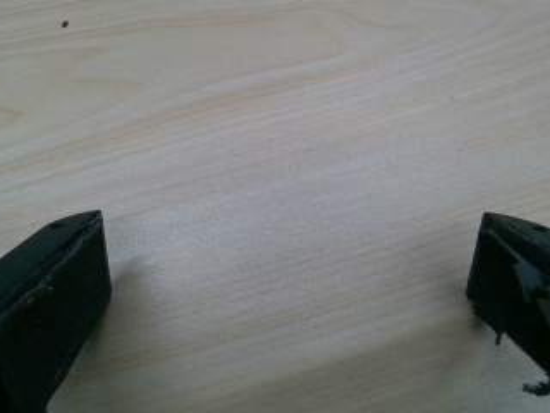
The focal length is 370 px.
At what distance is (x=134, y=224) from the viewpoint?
4.29 inches

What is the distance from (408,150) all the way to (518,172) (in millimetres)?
34

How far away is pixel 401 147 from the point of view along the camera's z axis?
124mm

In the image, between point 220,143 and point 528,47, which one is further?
point 528,47

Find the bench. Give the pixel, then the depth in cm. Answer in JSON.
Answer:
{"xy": [251, 129], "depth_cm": 12.5}

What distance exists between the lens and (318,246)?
0.355 feet

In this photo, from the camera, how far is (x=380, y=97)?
0.133m

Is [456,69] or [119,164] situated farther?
[456,69]

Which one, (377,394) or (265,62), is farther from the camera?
(265,62)

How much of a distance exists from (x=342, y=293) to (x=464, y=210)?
46mm

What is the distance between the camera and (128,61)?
0.137m

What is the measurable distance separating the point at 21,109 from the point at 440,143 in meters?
0.144

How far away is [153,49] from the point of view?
140mm

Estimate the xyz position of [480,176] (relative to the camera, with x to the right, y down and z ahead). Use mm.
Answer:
(64, -9, 120)

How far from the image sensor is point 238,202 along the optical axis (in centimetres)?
11.3

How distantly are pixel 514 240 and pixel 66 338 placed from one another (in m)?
0.091

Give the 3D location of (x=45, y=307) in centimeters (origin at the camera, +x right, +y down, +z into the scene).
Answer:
(-4.1, 1.8, 6.4)

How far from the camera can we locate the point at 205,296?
101 millimetres
